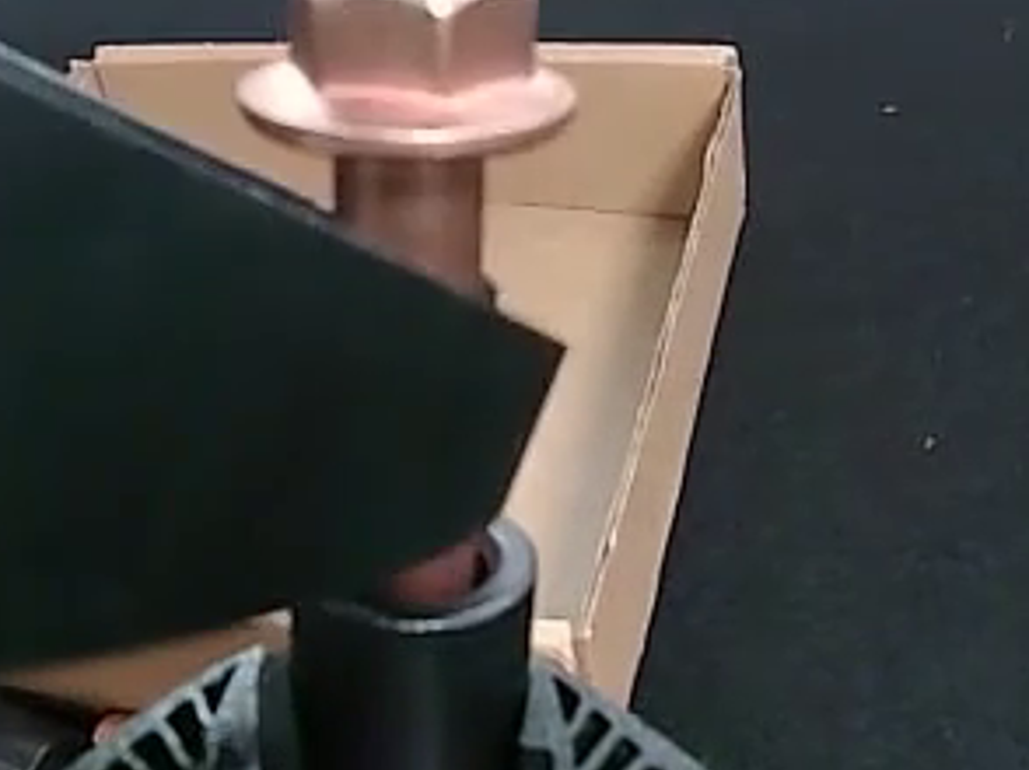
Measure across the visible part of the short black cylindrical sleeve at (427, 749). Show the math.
Real size ≈ 1.8 cm
Edge pixels: (301, 754), (518, 747)
Size in the image = √((518 - 301)² + (754 - 747)²) = 217 px
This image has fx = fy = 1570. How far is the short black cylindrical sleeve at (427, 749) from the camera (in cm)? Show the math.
Depth = focal length · real size / size in the image = 1570 · 1.8 / 217 = 13.0 cm
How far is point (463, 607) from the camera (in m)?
0.120
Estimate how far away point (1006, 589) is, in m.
0.286
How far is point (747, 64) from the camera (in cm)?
41.7
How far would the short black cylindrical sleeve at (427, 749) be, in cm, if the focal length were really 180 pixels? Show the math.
Depth = focal length · real size / size in the image = 180 · 1.8 / 217 = 1.5 cm
